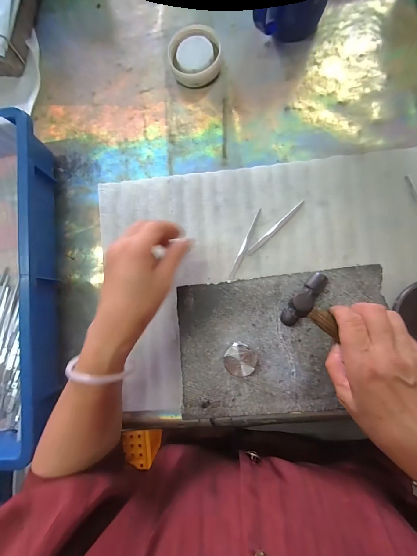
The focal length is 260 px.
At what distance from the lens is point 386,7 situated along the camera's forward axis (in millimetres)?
371

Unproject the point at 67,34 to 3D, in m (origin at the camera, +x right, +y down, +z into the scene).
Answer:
(-0.229, -0.394, 0.428)

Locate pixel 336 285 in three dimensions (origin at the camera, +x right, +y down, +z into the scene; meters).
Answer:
(0.141, 0.008, 0.291)

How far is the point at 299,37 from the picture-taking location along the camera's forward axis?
1.235 ft

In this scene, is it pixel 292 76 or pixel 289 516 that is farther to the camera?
pixel 292 76

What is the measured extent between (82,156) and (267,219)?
0.968 ft

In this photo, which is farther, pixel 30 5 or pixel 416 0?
pixel 30 5

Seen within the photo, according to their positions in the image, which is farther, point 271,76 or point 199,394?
point 271,76

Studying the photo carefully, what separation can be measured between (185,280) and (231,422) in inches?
7.75

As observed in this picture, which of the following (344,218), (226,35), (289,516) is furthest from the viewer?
(226,35)

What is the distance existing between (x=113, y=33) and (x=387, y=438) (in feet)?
2.058

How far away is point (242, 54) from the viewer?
385mm

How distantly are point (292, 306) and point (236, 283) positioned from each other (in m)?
0.066

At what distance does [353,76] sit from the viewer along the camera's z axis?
36.9 centimetres

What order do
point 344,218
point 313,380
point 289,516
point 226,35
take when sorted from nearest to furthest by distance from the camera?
point 289,516 < point 313,380 < point 344,218 < point 226,35

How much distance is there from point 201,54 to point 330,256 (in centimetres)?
33.4

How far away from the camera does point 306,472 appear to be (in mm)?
248

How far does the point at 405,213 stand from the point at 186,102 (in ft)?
1.114

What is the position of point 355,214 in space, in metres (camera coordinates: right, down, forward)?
(0.194, -0.084, 0.348)

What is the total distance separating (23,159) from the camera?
324 mm

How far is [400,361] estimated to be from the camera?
0.220 meters

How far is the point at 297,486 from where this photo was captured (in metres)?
0.235

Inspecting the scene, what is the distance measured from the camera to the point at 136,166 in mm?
390
